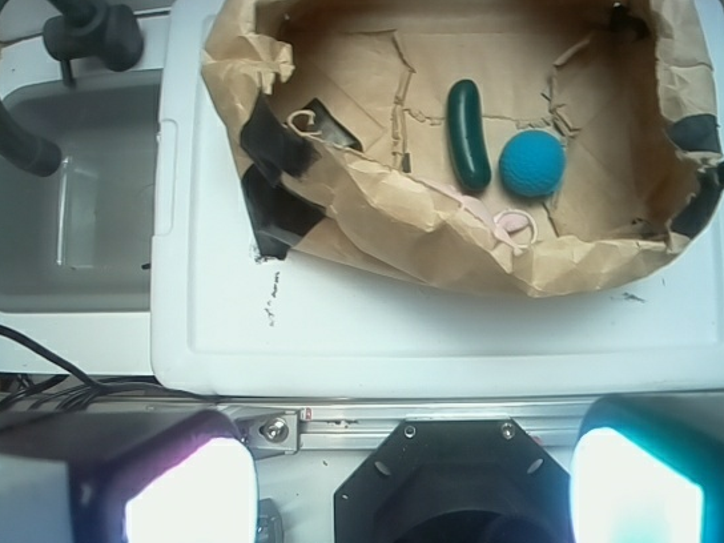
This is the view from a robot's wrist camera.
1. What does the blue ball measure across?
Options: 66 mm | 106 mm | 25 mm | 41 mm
41 mm
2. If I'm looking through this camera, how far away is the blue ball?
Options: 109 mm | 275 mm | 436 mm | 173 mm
275 mm
